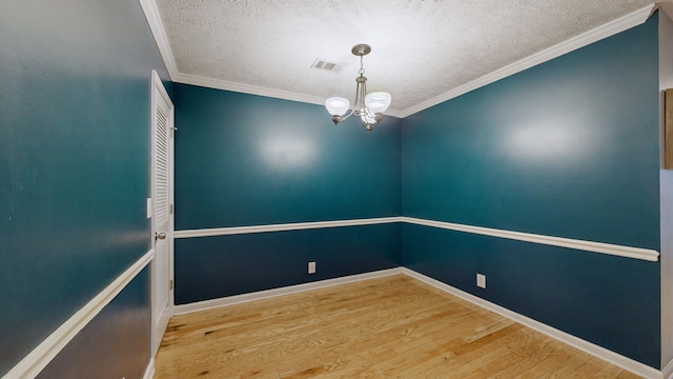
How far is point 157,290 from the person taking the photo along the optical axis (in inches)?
84.1

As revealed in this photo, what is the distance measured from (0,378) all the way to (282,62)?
2.58m

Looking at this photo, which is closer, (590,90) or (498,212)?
(590,90)

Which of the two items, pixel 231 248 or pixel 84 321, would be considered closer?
pixel 84 321

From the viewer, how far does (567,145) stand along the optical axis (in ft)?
7.39

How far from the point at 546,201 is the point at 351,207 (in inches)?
85.0

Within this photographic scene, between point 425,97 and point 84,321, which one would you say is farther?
point 425,97

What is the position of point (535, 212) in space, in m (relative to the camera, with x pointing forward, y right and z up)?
(2.48, 1.86, -0.21)

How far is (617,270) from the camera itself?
198 cm

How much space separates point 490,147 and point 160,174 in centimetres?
326

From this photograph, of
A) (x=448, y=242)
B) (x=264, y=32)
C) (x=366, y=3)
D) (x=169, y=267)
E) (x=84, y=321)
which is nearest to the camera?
(x=84, y=321)

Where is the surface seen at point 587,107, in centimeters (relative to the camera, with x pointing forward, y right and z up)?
(213, 202, 66)

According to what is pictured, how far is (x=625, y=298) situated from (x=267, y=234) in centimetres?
323

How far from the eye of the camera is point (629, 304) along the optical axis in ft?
6.33

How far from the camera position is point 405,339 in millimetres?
2332

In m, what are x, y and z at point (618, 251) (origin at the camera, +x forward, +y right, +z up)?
(1.96, 2.09, -0.46)

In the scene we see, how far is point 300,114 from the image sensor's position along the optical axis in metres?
3.40

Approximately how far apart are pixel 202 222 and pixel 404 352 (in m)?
2.36

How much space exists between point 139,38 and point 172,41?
69 cm

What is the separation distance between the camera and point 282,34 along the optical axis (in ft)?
6.89

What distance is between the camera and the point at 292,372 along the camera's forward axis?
1.93 meters

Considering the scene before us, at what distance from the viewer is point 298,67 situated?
2.67 m

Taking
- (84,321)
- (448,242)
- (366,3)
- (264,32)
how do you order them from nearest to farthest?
(84,321), (366,3), (264,32), (448,242)
